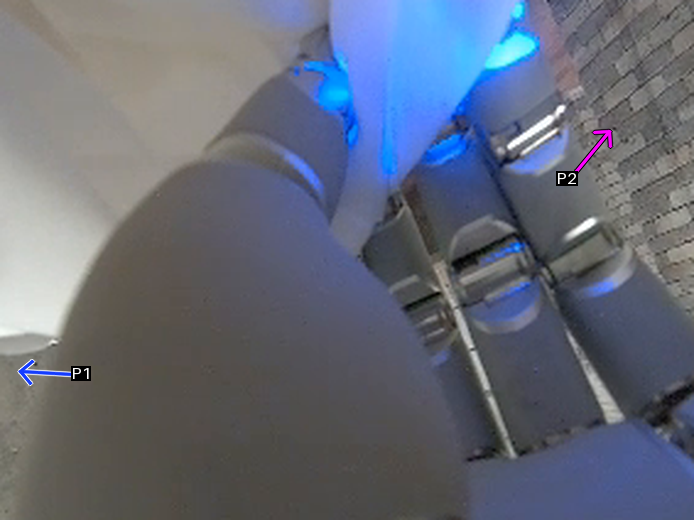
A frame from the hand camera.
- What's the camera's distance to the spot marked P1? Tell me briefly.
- It's about 82.4 cm away.
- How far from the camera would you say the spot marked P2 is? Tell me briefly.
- Approximately 56.8 cm.
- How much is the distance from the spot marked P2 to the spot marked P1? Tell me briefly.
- Somewhere around 86.0 cm.
